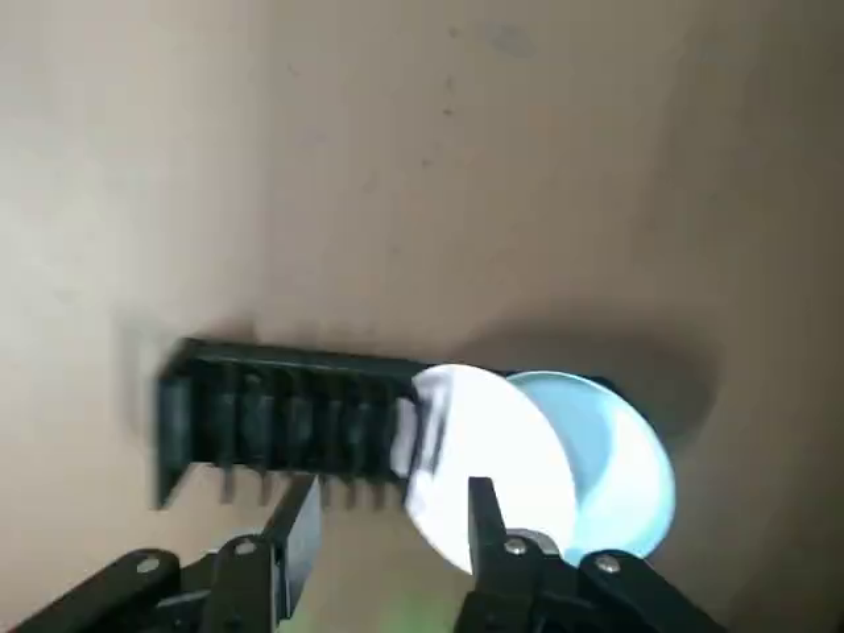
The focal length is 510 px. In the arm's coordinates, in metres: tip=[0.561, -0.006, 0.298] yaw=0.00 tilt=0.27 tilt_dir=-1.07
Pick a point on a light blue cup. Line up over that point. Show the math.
Light blue cup: at (620, 462)
Spot straight below the gripper: (367, 263)
Error right in the picture ~ 0.204 m
Error up in the picture ~ -0.161 m
Picture right, in the arm's axes = (cos(yaw), sin(yaw)) = (cos(0.00), sin(0.00)) = (1.000, 0.000)
Picture up, in the arm's axes = (-sin(yaw), cos(yaw)) = (0.000, 1.000)
Move = error right * picture right + error up * picture up = 0.204 * (1.000, 0.000) + (-0.161) * (0.000, 1.000) = (0.204, -0.161) m
Target = tip + move = (0.561, -0.006) + (0.204, -0.161) = (0.765, -0.167) m
Distance to move = sqrt(0.204**2 + (-0.161)**2) = 0.260 m
Lined up before the move (within 0.02 m)? 0.260 >= 0.02, so no
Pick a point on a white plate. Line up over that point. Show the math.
White plate: at (493, 435)
Spot straight below the gripper: (367, 263)
Error right in the picture ~ 0.099 m
Error up in the picture ~ -0.141 m
Picture right, in the arm's axes = (cos(yaw), sin(yaw)) = (cos(0.00), sin(0.00)) = (1.000, 0.000)
Picture up, in the arm's axes = (-sin(yaw), cos(yaw)) = (0.000, 1.000)
Move = error right * picture right + error up * picture up = 0.099 * (1.000, 0.000) + (-0.141) * (0.000, 1.000) = (0.099, -0.141) m
Target = tip + move = (0.561, -0.006) + (0.099, -0.141) = (0.660, -0.147) m
Distance to move = sqrt(0.099**2 + (-0.141)**2) = 0.172 m
Lined up before the move (within 0.02 m)? 0.172 >= 0.02, so no
